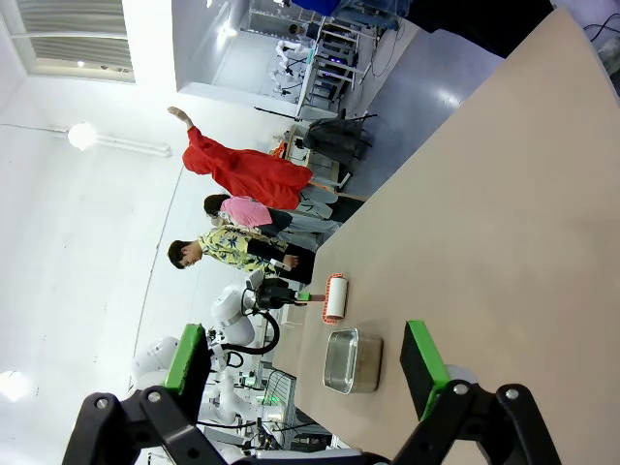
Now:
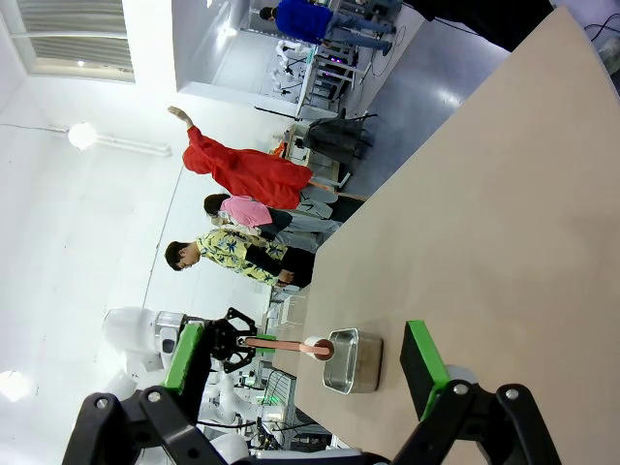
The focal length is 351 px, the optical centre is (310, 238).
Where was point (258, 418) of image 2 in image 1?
[258, 419]
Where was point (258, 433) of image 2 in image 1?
[258, 433]
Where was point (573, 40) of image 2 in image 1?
[573, 40]
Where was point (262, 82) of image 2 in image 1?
[261, 83]
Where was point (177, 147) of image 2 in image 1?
[177, 147]
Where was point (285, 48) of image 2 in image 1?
[285, 49]
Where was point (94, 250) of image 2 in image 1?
[94, 250]
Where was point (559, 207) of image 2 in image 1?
[558, 208]
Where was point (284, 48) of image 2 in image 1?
[284, 49]
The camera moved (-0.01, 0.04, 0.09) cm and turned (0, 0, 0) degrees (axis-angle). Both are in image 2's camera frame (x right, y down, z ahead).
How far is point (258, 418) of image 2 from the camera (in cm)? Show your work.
In image 1: (258, 419)
Lens distortion: too large to triangulate
Estimated depth ≈ 196.5 cm
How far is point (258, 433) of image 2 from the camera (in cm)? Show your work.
In image 1: (258, 433)
Lens distortion: too large to triangulate
Estimated depth ≈ 203.2 cm
